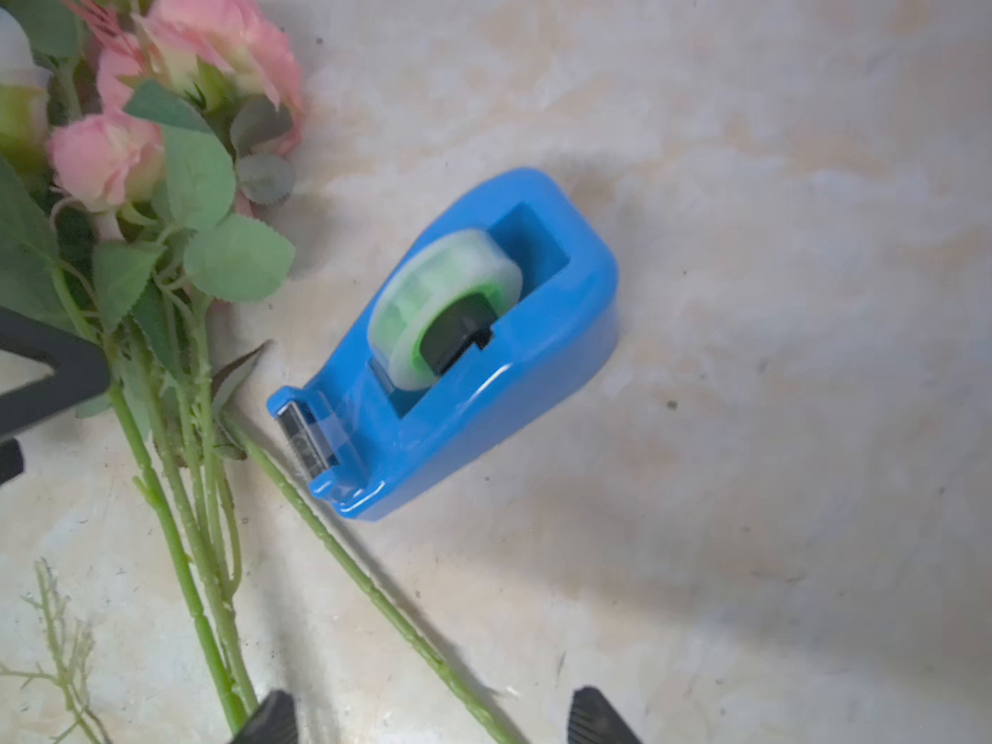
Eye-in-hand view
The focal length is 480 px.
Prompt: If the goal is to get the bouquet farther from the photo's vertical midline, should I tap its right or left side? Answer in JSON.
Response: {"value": "right"}

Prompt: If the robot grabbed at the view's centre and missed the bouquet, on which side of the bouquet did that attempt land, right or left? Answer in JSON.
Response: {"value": "right"}

